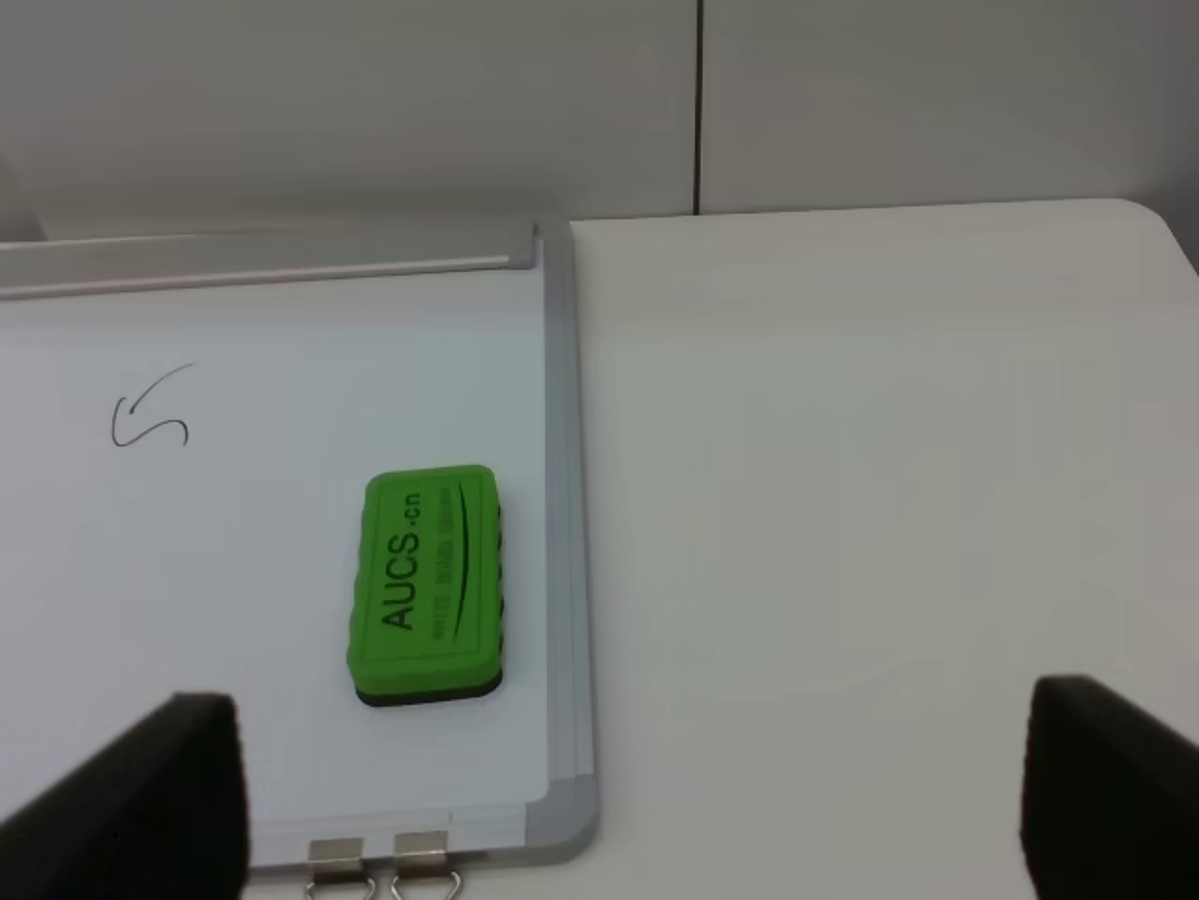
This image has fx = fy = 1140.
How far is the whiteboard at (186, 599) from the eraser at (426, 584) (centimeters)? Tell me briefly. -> Going straight from the whiteboard at (186, 599) to the eraser at (426, 584) covers 11.1 centimeters.
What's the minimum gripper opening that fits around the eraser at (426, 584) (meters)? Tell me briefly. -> The eraser at (426, 584) is approximately 0.057 meters in width.
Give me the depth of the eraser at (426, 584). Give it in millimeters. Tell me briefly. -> From the lens, the eraser at (426, 584) is about 454 millimeters away.
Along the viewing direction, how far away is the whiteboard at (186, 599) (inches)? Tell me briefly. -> The whiteboard at (186, 599) has a depth from the camera of 19.1 inches.
